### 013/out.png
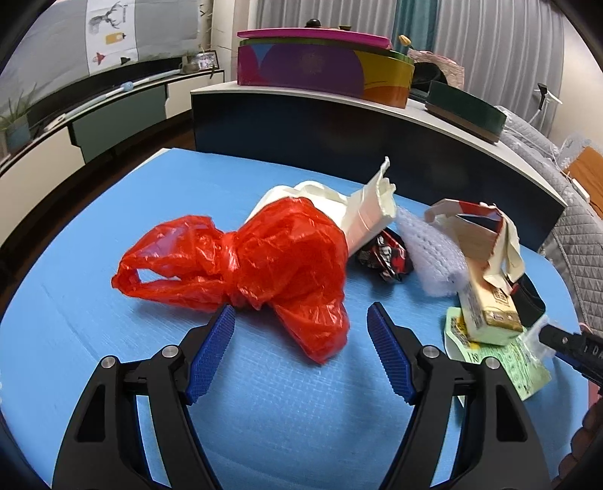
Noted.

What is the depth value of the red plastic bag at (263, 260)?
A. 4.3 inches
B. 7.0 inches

A

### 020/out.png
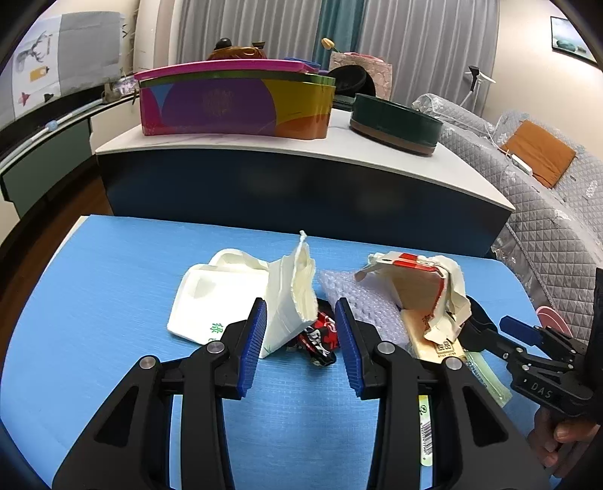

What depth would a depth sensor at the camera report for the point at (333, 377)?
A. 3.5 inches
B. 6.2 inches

B

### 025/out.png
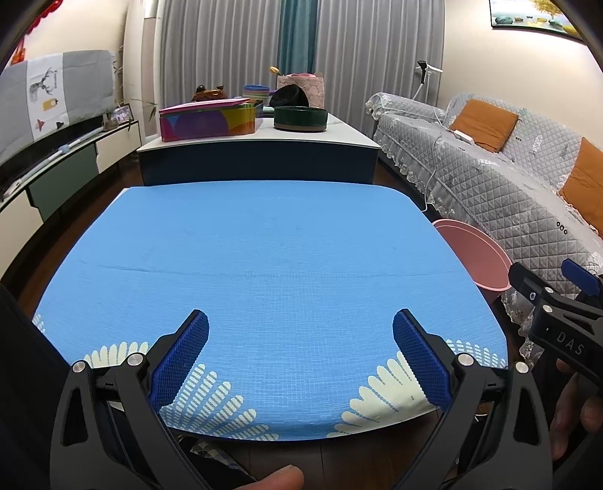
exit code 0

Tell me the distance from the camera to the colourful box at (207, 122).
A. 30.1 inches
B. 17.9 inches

B

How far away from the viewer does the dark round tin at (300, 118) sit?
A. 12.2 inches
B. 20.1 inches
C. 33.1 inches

B

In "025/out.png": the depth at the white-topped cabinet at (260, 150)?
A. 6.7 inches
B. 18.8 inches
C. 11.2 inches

B

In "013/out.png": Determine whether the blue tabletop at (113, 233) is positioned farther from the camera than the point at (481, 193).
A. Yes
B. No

B

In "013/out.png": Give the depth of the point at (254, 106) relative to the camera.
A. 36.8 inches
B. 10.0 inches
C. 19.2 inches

B

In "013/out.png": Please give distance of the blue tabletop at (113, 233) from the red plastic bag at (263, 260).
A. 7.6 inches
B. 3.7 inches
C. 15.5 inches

A

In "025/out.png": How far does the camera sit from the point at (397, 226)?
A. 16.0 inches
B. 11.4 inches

A

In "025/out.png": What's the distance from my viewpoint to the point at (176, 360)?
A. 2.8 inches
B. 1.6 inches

A

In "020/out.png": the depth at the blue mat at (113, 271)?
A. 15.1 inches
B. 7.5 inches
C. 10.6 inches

B

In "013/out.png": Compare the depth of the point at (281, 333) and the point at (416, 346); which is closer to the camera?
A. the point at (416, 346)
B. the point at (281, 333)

A

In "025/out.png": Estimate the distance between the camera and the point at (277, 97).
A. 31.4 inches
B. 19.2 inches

A

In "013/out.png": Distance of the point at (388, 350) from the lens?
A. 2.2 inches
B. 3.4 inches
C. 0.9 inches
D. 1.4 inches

B

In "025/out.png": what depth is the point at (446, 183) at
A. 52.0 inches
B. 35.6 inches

B

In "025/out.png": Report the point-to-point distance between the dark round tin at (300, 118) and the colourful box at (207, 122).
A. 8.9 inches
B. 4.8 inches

A

